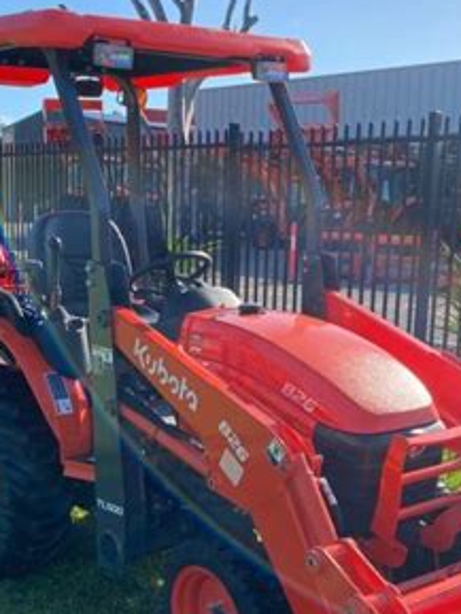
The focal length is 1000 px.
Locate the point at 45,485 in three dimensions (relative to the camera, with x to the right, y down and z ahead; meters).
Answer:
(-0.77, 0.74, 4.15)

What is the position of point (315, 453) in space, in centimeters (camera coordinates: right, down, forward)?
(27, 47, 317)

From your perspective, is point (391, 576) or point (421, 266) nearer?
point (391, 576)

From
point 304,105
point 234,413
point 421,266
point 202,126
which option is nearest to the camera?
point 234,413

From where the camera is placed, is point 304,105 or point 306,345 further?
point 304,105

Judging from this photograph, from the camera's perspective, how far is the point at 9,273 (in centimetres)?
522

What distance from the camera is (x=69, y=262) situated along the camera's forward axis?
472 centimetres

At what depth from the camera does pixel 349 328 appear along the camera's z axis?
165 inches

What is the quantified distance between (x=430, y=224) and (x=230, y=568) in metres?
5.30

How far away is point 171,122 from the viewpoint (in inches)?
782

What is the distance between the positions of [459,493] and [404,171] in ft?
18.7

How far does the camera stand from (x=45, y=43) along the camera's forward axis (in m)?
3.68

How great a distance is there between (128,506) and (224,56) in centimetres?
184

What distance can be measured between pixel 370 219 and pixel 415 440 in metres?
6.01

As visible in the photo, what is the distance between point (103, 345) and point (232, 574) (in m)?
1.06

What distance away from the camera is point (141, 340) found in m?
3.60

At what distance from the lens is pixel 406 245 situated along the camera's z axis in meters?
9.41

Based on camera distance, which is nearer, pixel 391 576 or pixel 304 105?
pixel 391 576

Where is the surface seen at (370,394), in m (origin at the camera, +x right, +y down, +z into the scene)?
(0.46, 0.29, 3.29)

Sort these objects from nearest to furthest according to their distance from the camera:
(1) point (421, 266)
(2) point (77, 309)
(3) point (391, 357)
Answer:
(3) point (391, 357), (2) point (77, 309), (1) point (421, 266)

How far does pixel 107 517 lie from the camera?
3.77m

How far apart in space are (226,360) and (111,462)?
588 mm

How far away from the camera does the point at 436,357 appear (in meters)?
3.89
